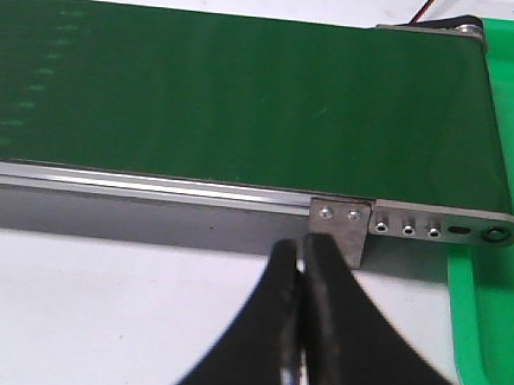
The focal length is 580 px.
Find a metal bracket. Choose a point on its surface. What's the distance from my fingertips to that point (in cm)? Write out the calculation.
Where the fingertips would meet: at (311, 282), depth ≈ 11.7 cm
Metal bracket: at (341, 219), depth ≈ 31.8 cm
Ahead = object depth − fingertip depth = 31.8 − 11.7 = 20.1 cm
Right of the fingertips ≈ 1.8 cm
Down from the fingertips ≈ 2.0 cm
Straight-line distance = √(ahead² + right² + down²) = √(20.1² + 1.8² + 2.0²) = 20.3 cm
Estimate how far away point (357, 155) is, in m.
0.327
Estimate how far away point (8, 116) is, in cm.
33.4
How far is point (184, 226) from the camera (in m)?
0.360
